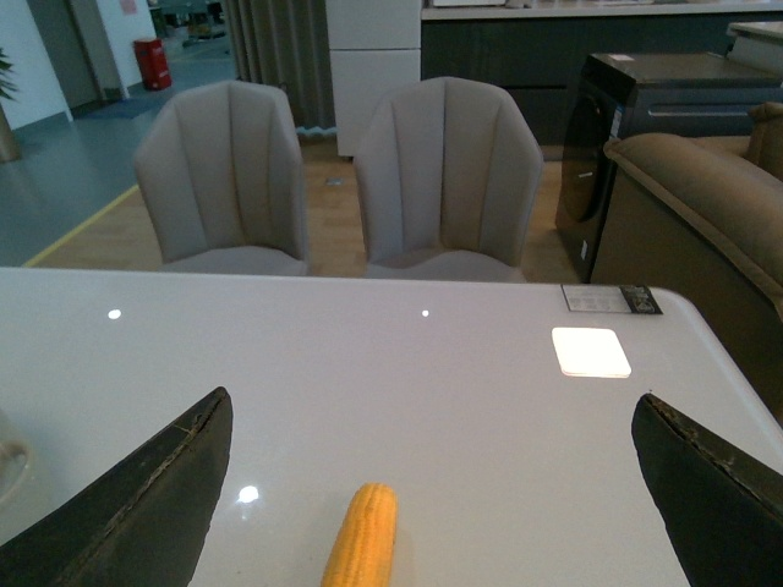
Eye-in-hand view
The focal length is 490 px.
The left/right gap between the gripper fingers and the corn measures 1.2 inches left.
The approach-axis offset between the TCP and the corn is 6.1 inches.
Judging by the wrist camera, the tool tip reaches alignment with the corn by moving down.
